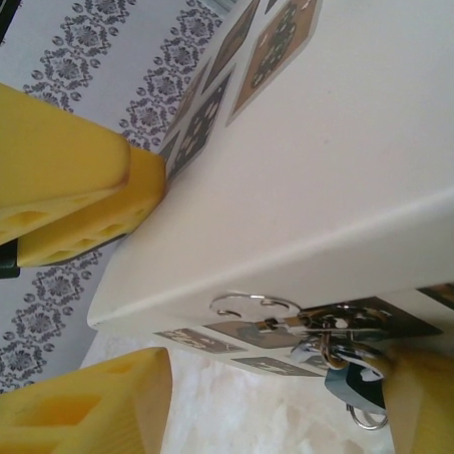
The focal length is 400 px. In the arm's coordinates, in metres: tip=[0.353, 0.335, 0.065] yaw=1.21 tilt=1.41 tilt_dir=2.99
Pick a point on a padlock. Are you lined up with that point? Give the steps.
Padlock: pixel (347, 382)
Spot straight below the gripper: (326, 384)
Error right in the image ≈ 0.009 m
Error up in the image ≈ -0.003 m
Image right, in the arm's axes = (cos(yaw), sin(yaw)) = (cos(1.21), sin(1.21)) = (0.353, 0.936)
Image up, in the arm's axes = (-sin(yaw), cos(yaw)) = (-0.936, 0.353)
Move = error right × image right + error up × image up = 0.009 × (0.353, 0.936) + (-0.003) × (-0.936, 0.353) = (0.006, 0.007) m
New position = tip + move = (0.353, 0.335) + (0.006, 0.007) = (0.359, 0.342) m
Length of the move = √(0.006² + 0.007²) = 0.009 m
Lined up (within 0.02 m)? 0.009 < 0.02, so yes
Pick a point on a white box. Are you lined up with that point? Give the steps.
White box: pixel (405, 123)
Spot straight below the gripper: (326, 384)
Error right in the image ≈ 0.062 m
Error up in the image ≈ -0.005 m, after correcting for the viewing angle (in raw pixels, the point is above the landing spot)
Image right, in the arm's axes = (cos(yaw), sin(yaw)) = (cos(1.21), sin(1.21)) = (0.353, 0.936)
Image up, in the arm's axes = (-sin(yaw), cos(yaw)) = (-0.936, 0.353)
Move = error right × image right + error up × image up = 0.062 × (0.353, 0.936) + (-0.005) × (-0.936, 0.353) = (0.027, 0.056) m
New position = tip + move = (0.353, 0.335) + (0.027, 0.056) = (0.380, 0.391) m
Length of the move = √(0.027² + 0.056²) = 0.062 m
Lined up (within 0.02 m)? 0.062 ≥ 0.02, so no
